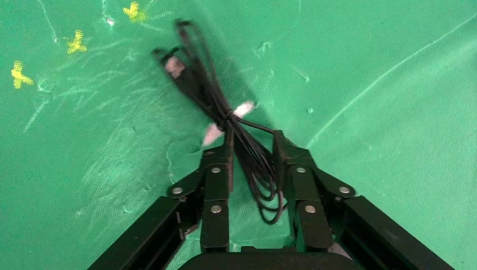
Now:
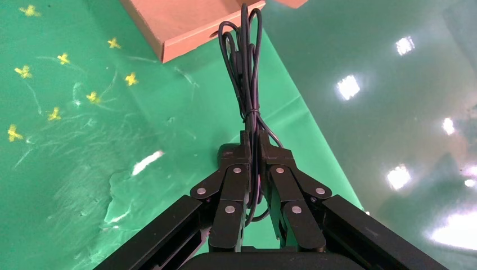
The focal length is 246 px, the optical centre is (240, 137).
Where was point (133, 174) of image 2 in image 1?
[204, 143]
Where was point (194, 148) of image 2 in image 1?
[308, 98]
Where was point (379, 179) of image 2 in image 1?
out of view
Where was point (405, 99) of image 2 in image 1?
out of view
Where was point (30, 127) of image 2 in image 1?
[43, 66]
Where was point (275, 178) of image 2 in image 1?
on the gripper
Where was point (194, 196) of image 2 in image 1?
on the gripper
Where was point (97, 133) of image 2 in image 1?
[143, 73]
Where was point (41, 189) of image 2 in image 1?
[65, 167]
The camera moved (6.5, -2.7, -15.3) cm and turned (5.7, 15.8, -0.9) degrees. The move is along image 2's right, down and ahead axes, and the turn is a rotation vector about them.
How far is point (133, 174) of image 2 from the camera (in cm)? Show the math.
In image 1: (204, 143)
Lens distortion: small
Without the rotation = (204, 143) rotated by (-5.7, -15.8, 0.9) degrees = (129, 168)
Disparity in y = 168 − 174 = -6 px, too small to triangulate
Depth ≈ 32.1 cm
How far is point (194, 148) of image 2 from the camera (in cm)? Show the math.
In image 1: (308, 98)
Lens distortion: small
Without the rotation = (308, 98) rotated by (-5.7, -15.8, 0.9) degrees = (239, 124)
Disparity in x = 239 − 194 = 45 px
Pixels from centre = 239 − 240 = -1 px
Depth = (focal length × move right − pixels from centre × move ahead) / disparity = (246 × 6.5 − (-1) × (-15.3)) / 45 = (1599 − 15.3) / 45 = 1583.7 / 45 = 35.2 cm
